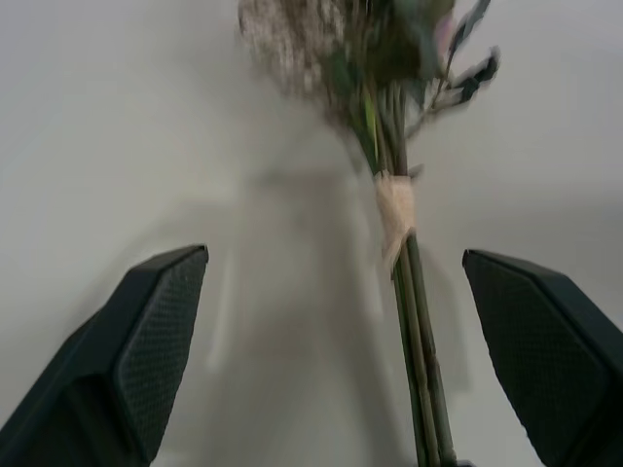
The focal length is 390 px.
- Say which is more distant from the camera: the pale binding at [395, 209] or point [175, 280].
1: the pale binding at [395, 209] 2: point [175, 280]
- 1
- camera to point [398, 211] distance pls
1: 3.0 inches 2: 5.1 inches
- 2
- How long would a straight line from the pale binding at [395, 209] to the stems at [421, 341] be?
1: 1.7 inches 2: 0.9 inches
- 1
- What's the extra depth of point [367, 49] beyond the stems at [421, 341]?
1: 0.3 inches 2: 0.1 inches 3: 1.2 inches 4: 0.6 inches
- 3
